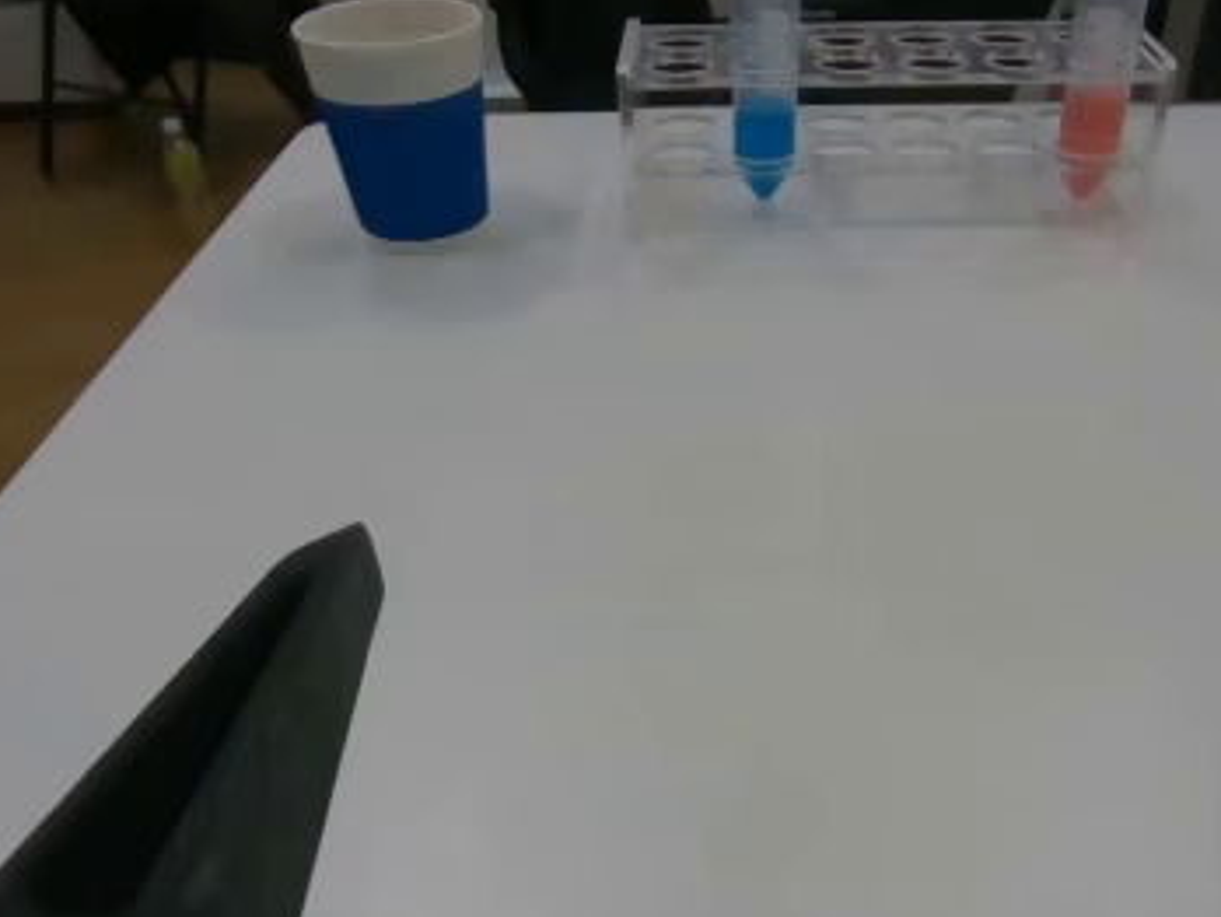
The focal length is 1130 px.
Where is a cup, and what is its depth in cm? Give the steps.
Pixel: (390, 50)
Endpoints: (322, 121), (479, 116)
Size in the image = √((479 − 322)² + (121 − 116)²) = 157 px
True size ≈ 6.4 cm
Depth = focal length × true size / size in the image = 1130 × 6.4 / 157 = 46.1 cm
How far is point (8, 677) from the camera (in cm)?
31.3
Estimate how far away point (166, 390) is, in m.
0.421
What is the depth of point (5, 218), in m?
2.291
